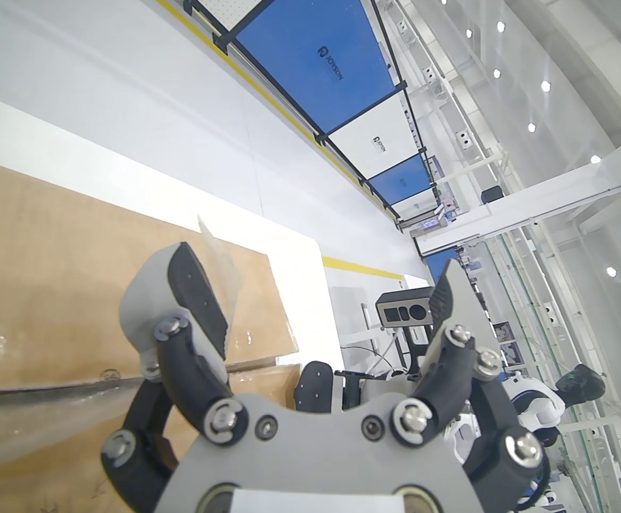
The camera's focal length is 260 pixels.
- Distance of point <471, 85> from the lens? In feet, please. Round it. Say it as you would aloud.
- Seventeen feet
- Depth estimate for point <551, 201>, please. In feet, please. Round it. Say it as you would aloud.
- Thirteen feet
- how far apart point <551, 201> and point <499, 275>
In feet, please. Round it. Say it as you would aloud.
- Seven feet
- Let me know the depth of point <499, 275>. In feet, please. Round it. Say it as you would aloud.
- Eighteen feet
